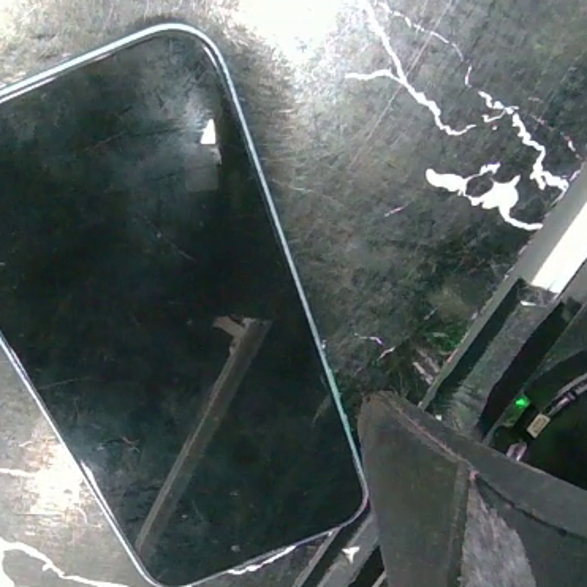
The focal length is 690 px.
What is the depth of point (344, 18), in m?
0.15
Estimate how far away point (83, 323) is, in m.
0.16
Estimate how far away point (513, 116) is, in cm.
16.2
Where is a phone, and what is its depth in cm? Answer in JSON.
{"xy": [89, 177], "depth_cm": 14.8}
